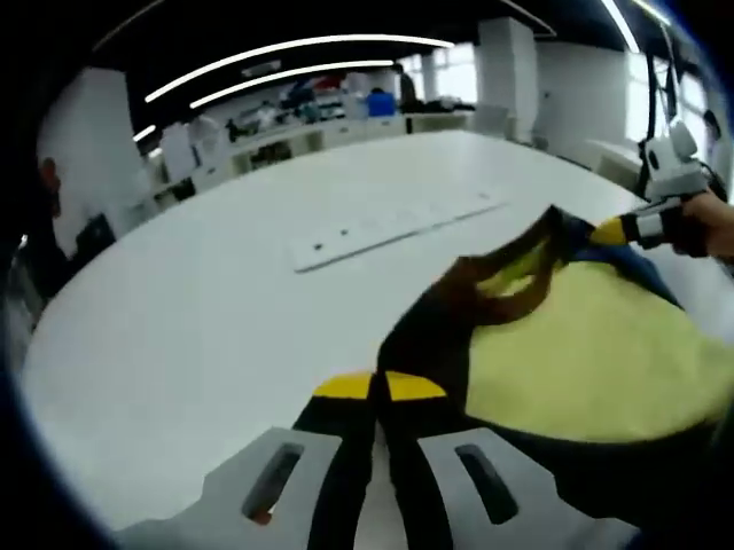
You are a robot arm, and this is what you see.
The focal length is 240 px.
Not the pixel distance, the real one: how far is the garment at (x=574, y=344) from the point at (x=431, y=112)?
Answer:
258.9cm
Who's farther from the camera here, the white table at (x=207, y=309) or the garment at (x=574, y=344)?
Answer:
the white table
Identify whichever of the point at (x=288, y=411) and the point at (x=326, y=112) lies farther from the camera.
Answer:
the point at (x=326, y=112)
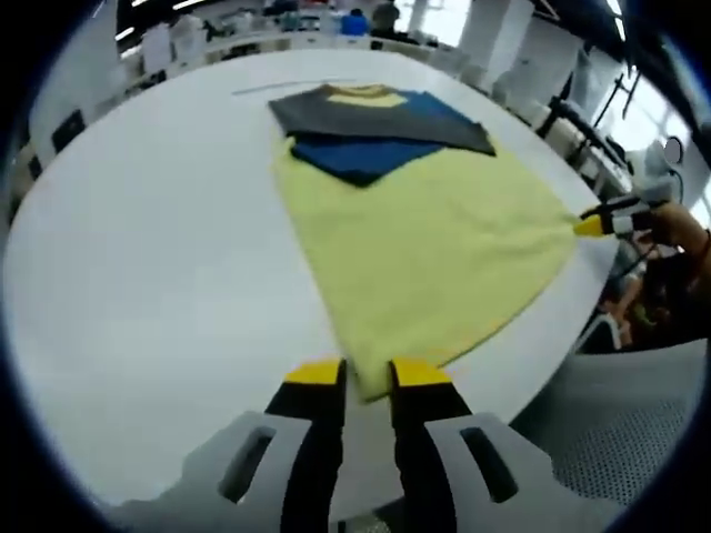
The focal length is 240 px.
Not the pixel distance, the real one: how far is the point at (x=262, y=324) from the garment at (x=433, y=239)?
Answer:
13.6cm
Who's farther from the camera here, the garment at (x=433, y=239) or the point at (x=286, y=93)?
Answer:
the point at (x=286, y=93)
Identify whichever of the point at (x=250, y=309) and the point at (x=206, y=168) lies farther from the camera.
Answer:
the point at (x=206, y=168)
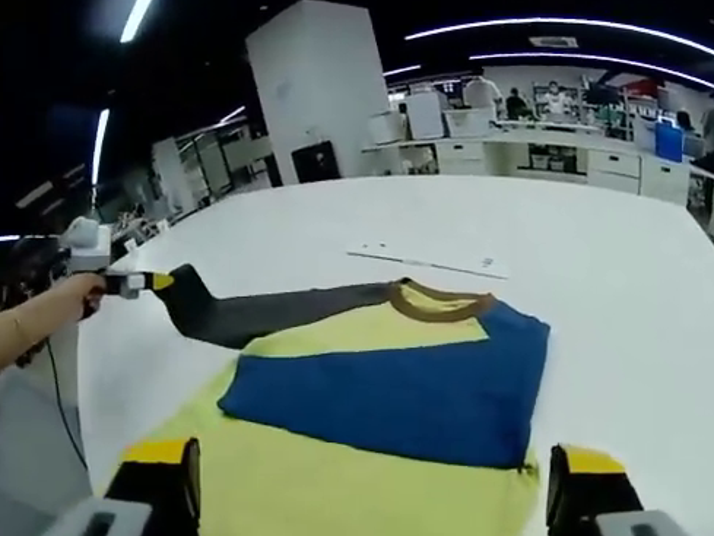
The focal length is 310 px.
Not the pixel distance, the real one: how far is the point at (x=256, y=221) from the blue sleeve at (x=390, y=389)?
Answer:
90.3cm
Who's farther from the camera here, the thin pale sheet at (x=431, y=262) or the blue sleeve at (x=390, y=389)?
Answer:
the thin pale sheet
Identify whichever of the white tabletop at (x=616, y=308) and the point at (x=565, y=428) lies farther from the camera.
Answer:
the white tabletop at (x=616, y=308)
